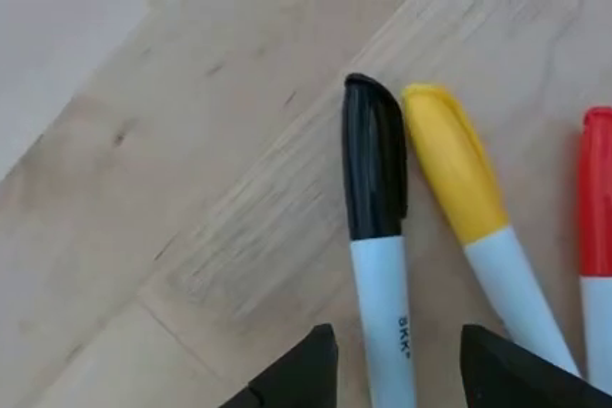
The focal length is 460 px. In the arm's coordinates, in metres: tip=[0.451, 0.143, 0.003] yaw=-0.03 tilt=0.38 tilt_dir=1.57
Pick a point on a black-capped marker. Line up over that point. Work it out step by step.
Black-capped marker: pixel (378, 257)
Spot straight below the gripper: (394, 342)
Error right in the image ≈ -0.004 m
Error up in the image ≈ 0.020 m
Image right, in the arm's axes = (cos(yaw), sin(yaw)) = (cos(-0.03), sin(-0.03)) = (1.000, -0.030)
Image up, in the arm's axes = (-sin(yaw), cos(yaw)) = (0.030, 1.000)
Move = error right * image right + error up * image up = -0.004 * (1.000, -0.030) + 0.020 * (0.030, 1.000) = (-0.003, 0.020) m
Goal = tip + move = (0.451, 0.143) + (-0.003, 0.020) = (0.448, 0.163) m
Distance to move = sqrt((-0.003)^2 + 0.020^2) = 0.02022 m
Lined up already (within 0.02 m)? 0.02022 >= 0.02, so no
